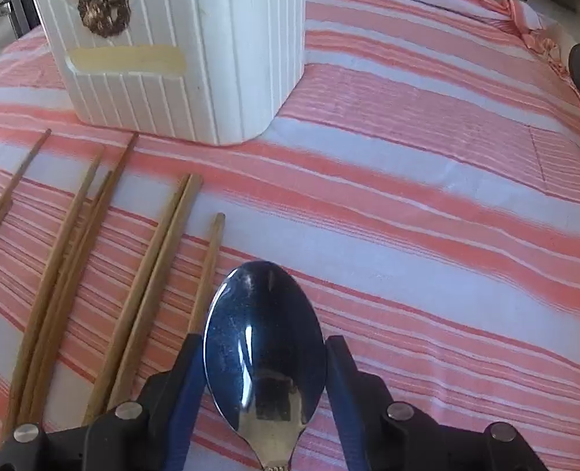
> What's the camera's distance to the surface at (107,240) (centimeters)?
~16.4 cm
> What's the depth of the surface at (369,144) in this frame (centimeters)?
~20.9 cm
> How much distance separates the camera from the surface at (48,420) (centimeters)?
~10.9 cm
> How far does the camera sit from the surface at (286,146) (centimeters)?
~20.8 cm
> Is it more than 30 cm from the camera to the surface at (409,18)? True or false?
true
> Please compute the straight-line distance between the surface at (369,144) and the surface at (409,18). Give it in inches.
~11.7 in
